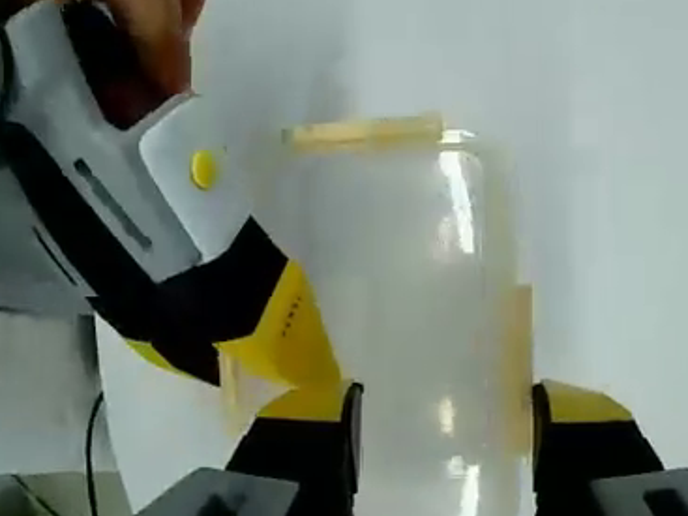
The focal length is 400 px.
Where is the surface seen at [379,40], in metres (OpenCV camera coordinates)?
(0.017, -0.132, 0.217)

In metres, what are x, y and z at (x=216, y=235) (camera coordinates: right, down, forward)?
(-0.026, -0.004, 0.078)

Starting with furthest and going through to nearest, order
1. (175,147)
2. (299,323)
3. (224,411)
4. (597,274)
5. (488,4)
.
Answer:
(224,411) → (488,4) → (597,274) → (299,323) → (175,147)

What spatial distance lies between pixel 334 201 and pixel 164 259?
14.6cm

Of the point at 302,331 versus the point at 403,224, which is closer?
the point at 302,331

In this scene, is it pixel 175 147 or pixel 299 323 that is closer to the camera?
pixel 175 147

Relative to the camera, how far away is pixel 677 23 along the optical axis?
154 mm

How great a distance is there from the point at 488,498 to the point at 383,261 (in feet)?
0.48

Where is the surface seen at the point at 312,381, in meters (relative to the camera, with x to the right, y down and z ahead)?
(-0.011, 0.037, 0.116)

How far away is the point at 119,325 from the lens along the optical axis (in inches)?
5.09

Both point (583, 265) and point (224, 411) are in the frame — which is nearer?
point (583, 265)

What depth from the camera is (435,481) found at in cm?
19.2

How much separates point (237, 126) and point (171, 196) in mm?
192

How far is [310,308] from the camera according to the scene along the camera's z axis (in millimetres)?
110

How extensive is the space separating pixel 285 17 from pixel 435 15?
0.11 meters

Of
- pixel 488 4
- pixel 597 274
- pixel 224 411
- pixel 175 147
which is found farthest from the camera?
pixel 224 411

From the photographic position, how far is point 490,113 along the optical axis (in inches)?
7.64

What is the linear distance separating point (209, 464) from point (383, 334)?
0.522 ft

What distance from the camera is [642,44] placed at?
0.16 metres

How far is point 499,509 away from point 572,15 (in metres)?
0.30

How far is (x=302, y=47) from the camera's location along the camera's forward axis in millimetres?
234

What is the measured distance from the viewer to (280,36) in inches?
9.46

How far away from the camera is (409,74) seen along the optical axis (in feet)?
0.69
